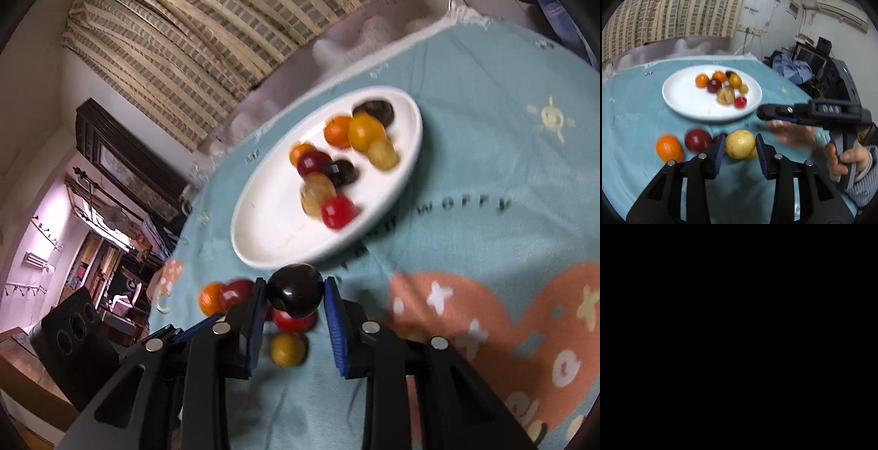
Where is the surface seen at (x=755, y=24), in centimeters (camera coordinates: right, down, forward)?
(17.5, -96.0, 89.7)

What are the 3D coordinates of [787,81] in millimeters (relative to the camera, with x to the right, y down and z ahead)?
(222, -132, 450)

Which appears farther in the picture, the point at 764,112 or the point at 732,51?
the point at 732,51

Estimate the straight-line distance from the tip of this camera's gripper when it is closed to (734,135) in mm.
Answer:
14

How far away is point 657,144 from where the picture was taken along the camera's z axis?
4.05 inches

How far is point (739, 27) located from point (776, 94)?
982mm

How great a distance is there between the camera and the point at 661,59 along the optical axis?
0.70 m

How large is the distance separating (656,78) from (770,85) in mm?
407

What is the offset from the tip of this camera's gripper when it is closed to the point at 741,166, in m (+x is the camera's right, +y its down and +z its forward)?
(0.002, 0.053, 0.013)

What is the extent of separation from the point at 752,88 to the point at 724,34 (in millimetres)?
789

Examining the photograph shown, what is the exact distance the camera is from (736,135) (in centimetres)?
11.8

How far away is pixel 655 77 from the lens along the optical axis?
0.27 metres

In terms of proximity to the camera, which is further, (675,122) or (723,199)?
(675,122)

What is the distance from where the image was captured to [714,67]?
34.1cm

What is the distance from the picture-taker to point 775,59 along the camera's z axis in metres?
0.99

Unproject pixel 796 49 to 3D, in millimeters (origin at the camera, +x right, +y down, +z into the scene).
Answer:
(812, -867, 1184)

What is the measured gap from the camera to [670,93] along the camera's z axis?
0.700ft

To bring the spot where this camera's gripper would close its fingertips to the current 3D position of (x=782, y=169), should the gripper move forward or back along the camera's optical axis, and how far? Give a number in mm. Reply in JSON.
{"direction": "back", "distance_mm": 72}

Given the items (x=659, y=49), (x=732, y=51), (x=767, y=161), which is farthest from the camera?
(x=732, y=51)

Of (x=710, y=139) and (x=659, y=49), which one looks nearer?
(x=710, y=139)

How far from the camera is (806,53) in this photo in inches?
42.34

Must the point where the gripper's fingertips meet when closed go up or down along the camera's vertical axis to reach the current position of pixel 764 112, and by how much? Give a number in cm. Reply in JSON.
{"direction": "up", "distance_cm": 3.0}

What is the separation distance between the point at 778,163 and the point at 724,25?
1.02 m

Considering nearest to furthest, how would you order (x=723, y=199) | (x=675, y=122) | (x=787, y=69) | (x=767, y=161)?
(x=767, y=161) < (x=723, y=199) < (x=675, y=122) < (x=787, y=69)

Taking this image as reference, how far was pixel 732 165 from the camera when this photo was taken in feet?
0.47

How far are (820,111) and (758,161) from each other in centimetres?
12.1

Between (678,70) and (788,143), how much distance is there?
1.364 ft
